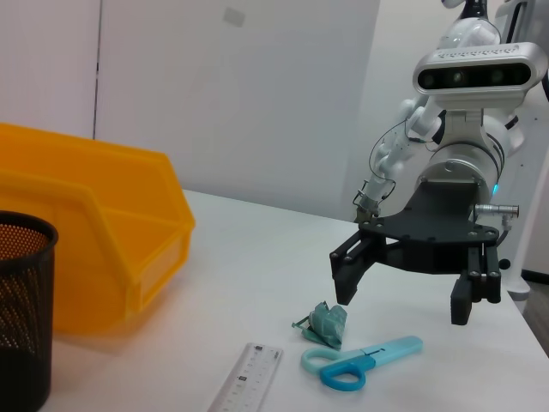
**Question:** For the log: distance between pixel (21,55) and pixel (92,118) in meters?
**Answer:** roughly 0.211 m

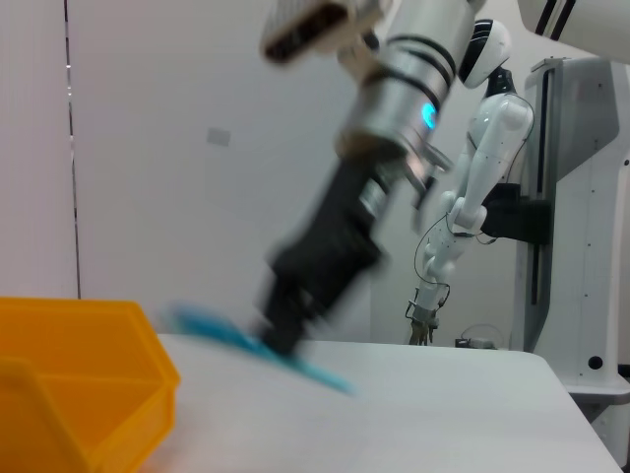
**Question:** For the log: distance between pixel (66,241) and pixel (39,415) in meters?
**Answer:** roughly 0.498 m

